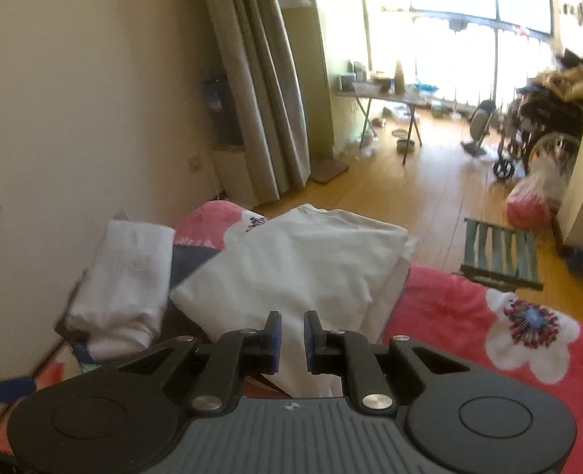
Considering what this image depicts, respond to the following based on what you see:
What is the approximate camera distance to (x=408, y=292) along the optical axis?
48.7 centimetres

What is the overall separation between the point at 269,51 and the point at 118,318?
131.9cm

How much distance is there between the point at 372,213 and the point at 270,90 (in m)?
0.81

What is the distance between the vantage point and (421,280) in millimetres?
497

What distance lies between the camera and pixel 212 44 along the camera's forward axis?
1.28m

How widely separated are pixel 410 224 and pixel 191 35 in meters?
1.49

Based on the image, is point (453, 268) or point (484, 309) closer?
point (484, 309)

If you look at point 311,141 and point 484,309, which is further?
point 311,141

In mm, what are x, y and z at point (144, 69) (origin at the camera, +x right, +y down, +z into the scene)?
(-683, -788, 1068)

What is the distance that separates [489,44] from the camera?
66.47 inches

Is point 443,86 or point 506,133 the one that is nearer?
point 506,133

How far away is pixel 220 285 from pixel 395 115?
2.55m

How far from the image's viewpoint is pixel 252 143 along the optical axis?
4.608ft

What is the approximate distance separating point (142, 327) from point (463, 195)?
170.2 centimetres

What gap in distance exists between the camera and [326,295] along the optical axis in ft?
1.07

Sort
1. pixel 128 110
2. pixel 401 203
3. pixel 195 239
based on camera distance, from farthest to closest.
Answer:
1. pixel 401 203
2. pixel 128 110
3. pixel 195 239

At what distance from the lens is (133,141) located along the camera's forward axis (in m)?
1.17

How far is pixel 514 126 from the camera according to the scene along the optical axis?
1.28m

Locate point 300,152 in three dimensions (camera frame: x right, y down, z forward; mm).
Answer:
(51, -482, 1621)

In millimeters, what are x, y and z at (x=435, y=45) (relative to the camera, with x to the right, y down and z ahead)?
(1287, -1743, 1976)

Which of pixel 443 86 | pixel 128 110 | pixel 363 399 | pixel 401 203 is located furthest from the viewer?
pixel 443 86

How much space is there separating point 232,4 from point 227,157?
2.718 feet

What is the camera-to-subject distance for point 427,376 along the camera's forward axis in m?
0.07
